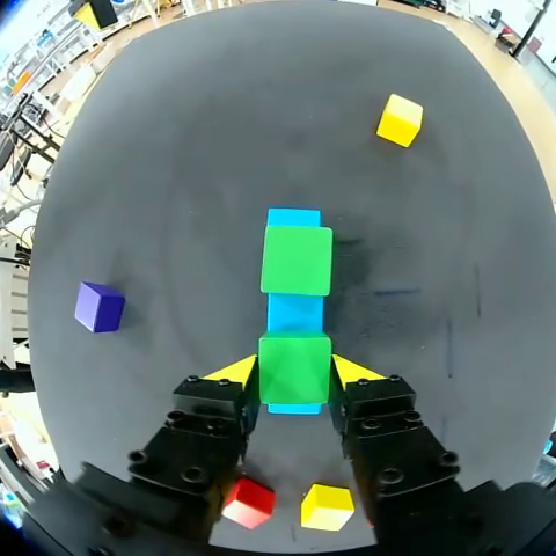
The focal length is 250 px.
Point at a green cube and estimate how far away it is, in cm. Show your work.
Location: (297, 257)
Opposite edges: (263, 258), (330, 261)
Size in pixels = sqrt((330 - 263)^2 + (261 - 258)^2) = 67 px
Real size: about 2.8 cm
Depth = focal length * real size / size in pixels = 250 * 2.8 / 67 = 10.4 cm
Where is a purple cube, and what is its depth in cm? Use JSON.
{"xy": [101, 304], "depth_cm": 13.0}
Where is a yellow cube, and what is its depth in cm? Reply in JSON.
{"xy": [400, 126], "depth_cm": 16.0}
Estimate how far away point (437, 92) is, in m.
0.194
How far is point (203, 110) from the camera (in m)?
0.186
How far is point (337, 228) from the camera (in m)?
0.167
